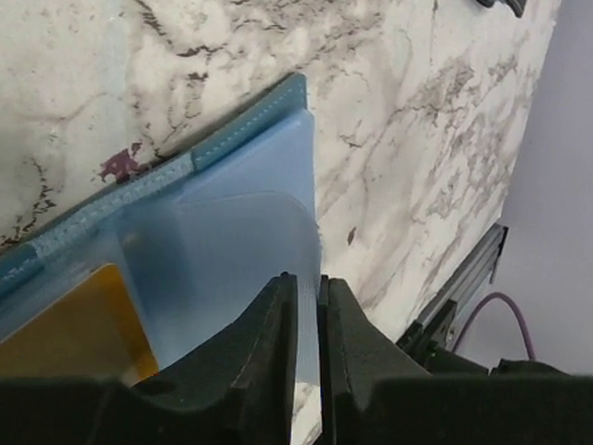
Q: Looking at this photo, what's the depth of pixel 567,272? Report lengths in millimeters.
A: 673 millimeters
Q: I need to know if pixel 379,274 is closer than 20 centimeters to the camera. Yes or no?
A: no
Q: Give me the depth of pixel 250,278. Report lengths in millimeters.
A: 167 millimeters
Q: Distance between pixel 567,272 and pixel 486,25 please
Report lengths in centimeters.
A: 45.6 centimeters
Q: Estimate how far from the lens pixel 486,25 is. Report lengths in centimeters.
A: 33.9 centimeters
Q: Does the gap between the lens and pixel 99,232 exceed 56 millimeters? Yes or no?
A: yes
